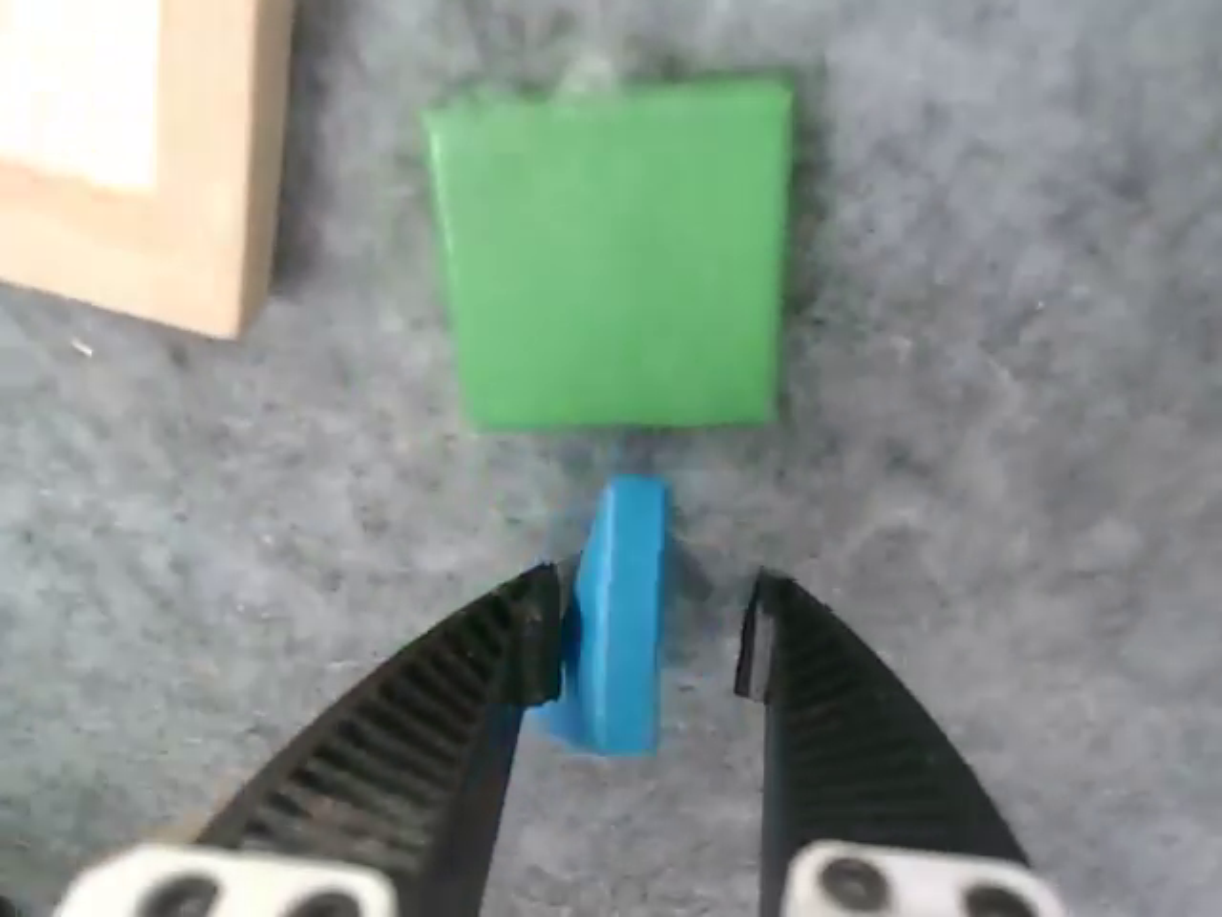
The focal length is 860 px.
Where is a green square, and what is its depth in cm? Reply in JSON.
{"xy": [608, 251], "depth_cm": 10.6}
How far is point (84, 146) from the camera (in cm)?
10.4
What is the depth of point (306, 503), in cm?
13.8
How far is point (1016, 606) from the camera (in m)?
0.137
